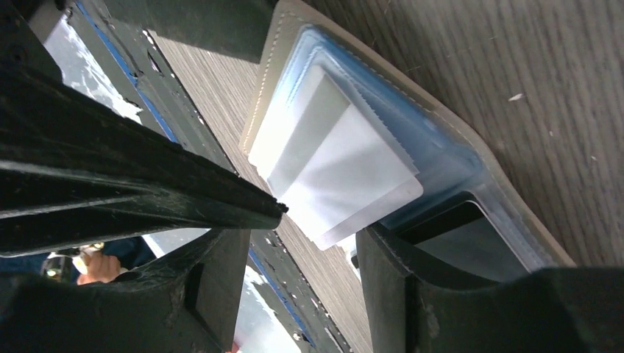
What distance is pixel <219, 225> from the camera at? Around 94 mm.
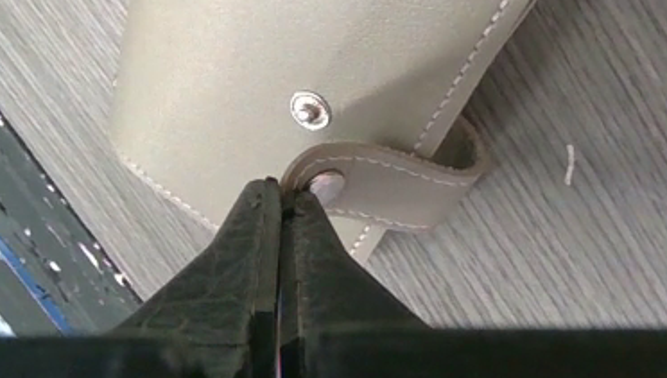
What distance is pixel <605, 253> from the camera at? Around 165 mm.
